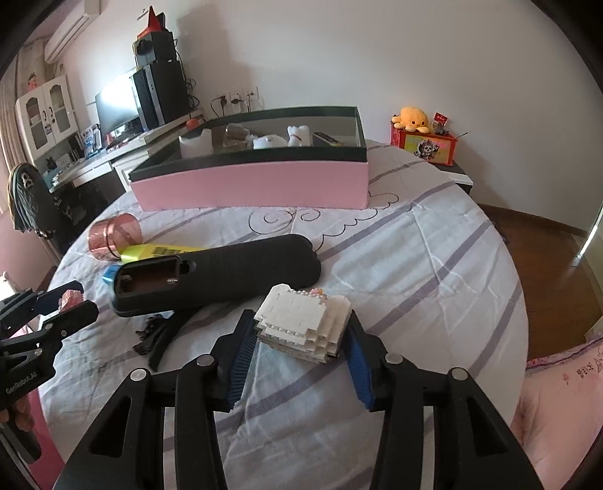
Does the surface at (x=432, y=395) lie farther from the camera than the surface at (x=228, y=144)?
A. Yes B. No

B.

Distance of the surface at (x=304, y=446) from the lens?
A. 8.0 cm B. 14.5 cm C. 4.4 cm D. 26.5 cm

A.

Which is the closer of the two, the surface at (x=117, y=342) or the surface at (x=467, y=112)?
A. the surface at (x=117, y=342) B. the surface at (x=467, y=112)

A.

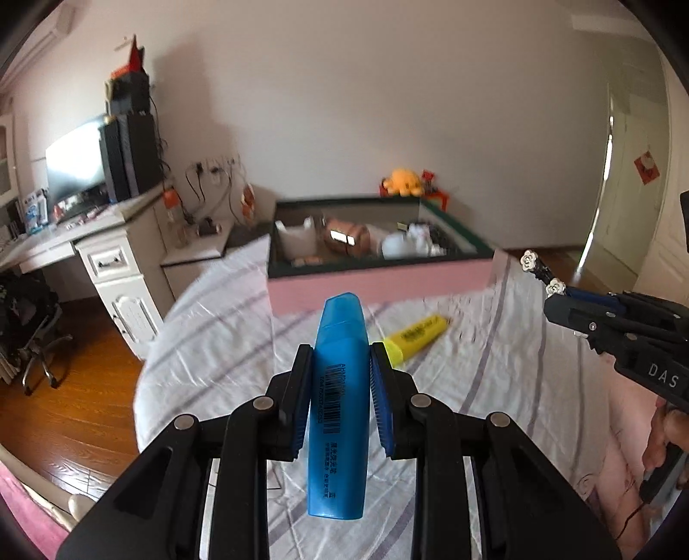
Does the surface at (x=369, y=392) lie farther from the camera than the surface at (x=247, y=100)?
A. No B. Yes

A.

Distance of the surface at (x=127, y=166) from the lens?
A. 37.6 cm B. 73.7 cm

B.

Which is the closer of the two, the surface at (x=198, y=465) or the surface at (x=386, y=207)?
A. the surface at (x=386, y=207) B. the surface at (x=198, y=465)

B.

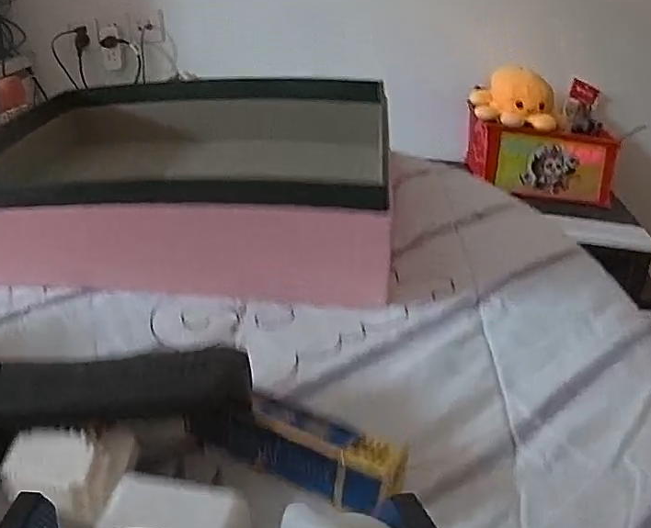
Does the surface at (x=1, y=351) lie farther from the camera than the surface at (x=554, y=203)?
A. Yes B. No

B.

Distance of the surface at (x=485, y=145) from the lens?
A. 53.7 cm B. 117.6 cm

B.

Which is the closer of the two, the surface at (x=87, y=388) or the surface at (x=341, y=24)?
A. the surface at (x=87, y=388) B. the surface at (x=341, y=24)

A.

